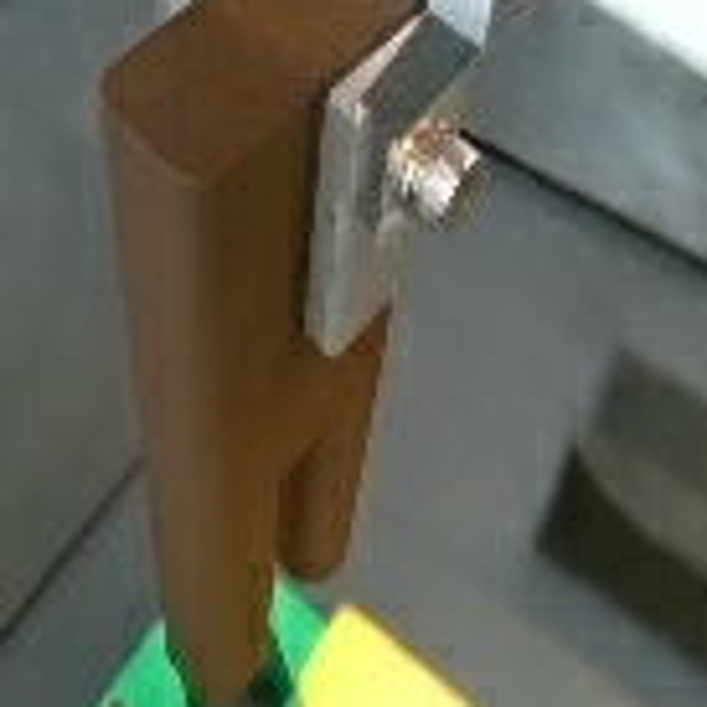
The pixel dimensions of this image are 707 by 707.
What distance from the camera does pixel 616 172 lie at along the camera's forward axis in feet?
2.04

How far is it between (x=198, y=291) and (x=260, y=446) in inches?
1.80

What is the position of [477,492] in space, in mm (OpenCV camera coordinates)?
(72, 63, 496)

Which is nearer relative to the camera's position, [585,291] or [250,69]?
[250,69]

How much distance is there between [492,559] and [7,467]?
0.902 feet

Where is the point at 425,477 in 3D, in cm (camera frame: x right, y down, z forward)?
(4.2, 5.6, 49.8)

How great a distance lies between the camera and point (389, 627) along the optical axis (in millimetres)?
444

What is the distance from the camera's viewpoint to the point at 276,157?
12.3 centimetres

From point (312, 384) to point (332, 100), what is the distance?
5.8 centimetres

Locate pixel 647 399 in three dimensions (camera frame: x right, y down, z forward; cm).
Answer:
(17.2, 2.1, 50.8)

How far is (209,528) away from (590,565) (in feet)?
1.10

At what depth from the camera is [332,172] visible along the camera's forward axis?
130 mm

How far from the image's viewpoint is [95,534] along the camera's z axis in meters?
0.46

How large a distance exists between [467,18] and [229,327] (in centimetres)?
5.1

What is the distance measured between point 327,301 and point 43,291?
343 millimetres

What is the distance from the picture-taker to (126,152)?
12.1 centimetres

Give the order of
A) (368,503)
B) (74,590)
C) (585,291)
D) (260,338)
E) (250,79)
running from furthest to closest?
1. (585,291)
2. (368,503)
3. (74,590)
4. (260,338)
5. (250,79)

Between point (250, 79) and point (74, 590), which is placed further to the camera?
point (74, 590)

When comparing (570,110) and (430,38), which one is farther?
(570,110)

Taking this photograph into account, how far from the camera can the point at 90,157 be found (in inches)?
18.34

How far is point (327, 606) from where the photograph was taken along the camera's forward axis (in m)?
0.45

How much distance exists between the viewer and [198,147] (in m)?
0.12

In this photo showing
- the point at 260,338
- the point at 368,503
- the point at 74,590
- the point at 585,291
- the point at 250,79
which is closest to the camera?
the point at 250,79
